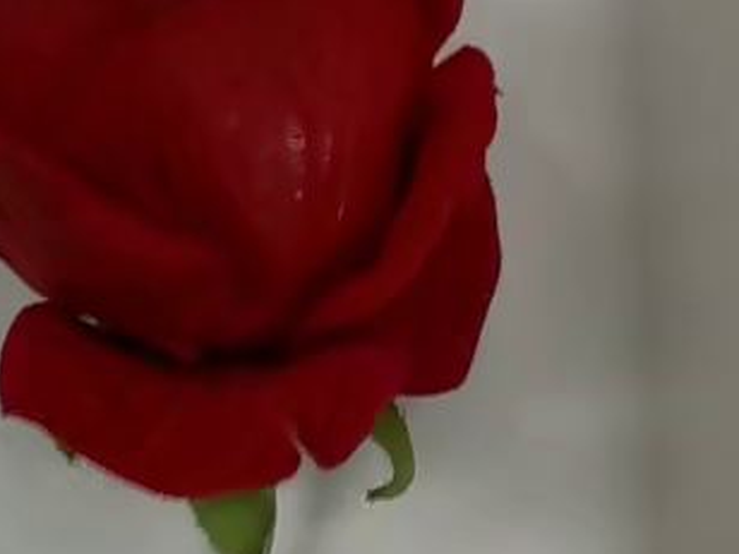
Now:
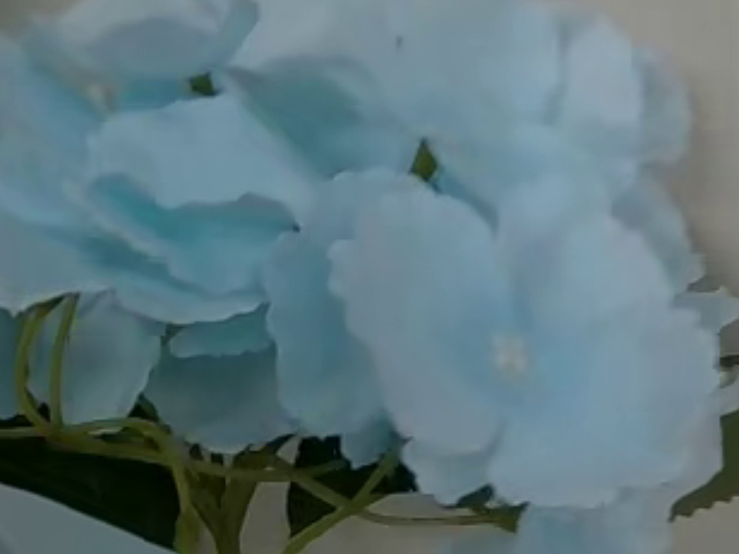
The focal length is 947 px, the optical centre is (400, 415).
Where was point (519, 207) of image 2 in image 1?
out of view
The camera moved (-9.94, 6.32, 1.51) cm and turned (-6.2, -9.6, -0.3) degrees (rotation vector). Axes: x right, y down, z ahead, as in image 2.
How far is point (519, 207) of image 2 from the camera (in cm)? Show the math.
In image 1: out of view, so can't triangulate
Depth: about 11.9 cm
